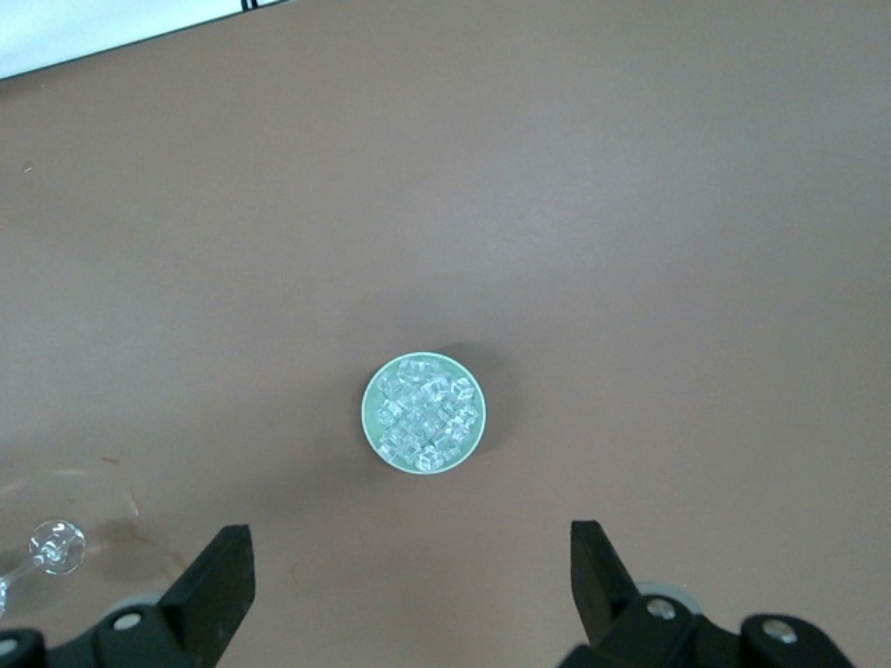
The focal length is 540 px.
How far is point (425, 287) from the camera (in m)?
0.620
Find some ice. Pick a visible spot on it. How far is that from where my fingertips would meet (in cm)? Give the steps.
Where the fingertips would meet: pixel (413, 532), depth ≈ 16.4 cm
Ice: pixel (422, 416), depth ≈ 60.1 cm
Ahead = object depth − fingertip depth = 60.1 − 16.4 = 43.7 cm
Right of the fingertips ≈ -1.8 cm
Down from the fingertips ≈ 3.0 cm
Total distance = √(ahead² + right² + down²) = √(43.7² + (-1.8)² + 3.0²) = 43.8 cm
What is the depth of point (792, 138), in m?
0.593
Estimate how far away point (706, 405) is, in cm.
62.4
